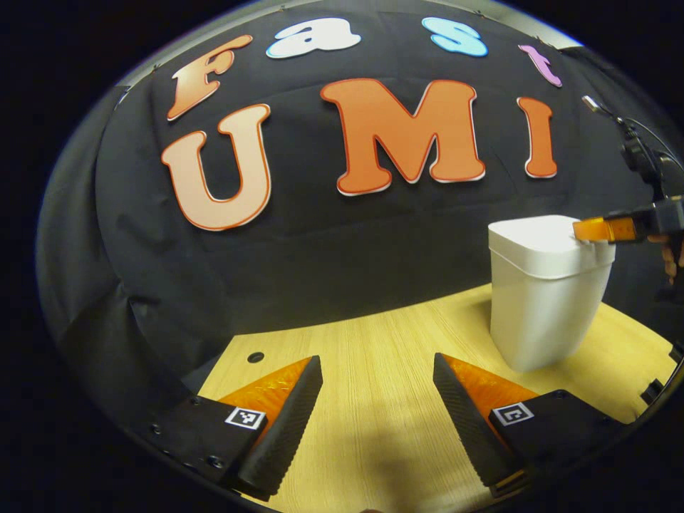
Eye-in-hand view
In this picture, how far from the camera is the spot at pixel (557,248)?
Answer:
11.3 cm.
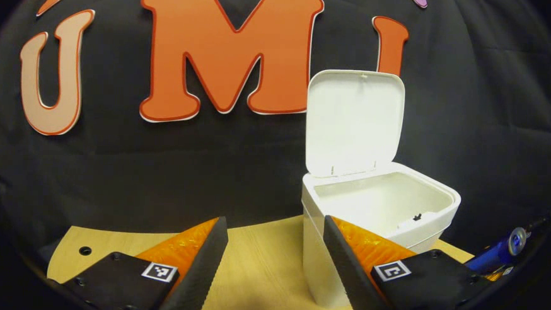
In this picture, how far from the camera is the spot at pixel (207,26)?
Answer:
15.1 cm.
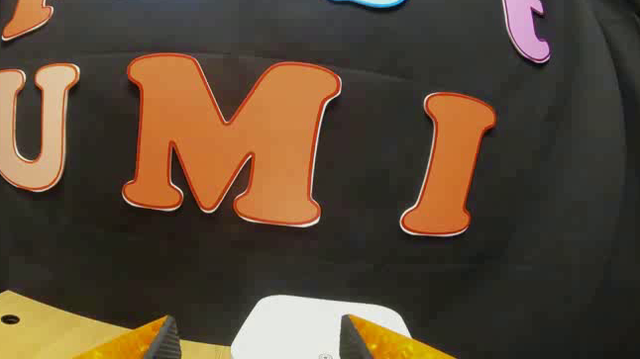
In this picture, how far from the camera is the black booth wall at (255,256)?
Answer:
55.6 cm.
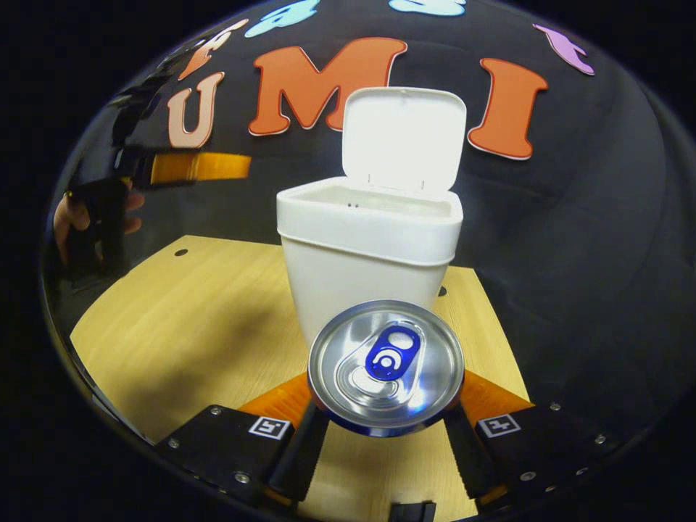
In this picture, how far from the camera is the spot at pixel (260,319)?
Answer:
42.7 cm.
